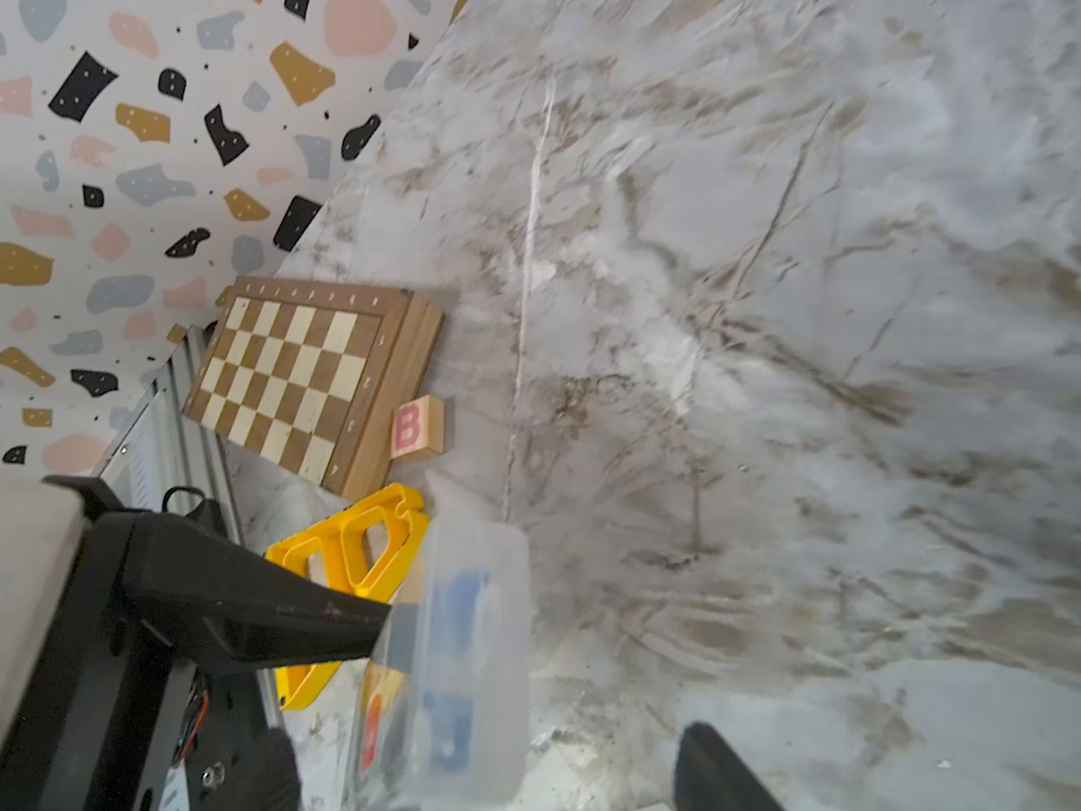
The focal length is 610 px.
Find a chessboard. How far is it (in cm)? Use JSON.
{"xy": [320, 350], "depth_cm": 40.3}
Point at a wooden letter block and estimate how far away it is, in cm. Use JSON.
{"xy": [418, 426], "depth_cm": 34.6}
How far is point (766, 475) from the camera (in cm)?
23.6
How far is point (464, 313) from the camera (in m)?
0.373
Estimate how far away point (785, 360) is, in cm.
24.5
